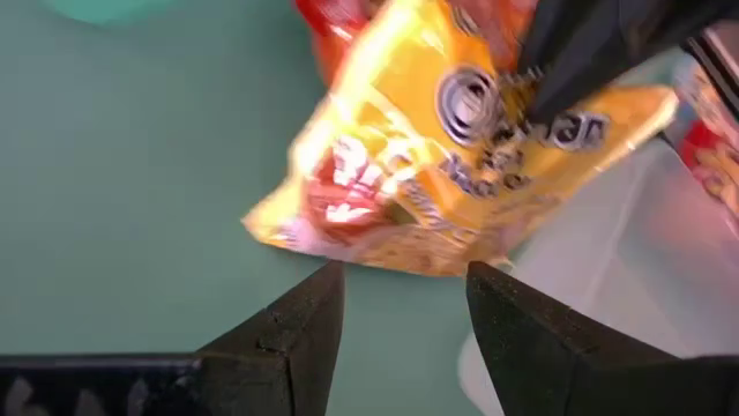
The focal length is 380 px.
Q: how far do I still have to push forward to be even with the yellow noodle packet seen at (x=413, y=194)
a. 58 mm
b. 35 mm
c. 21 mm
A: c.
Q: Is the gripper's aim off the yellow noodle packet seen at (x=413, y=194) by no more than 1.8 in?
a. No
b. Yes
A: b.
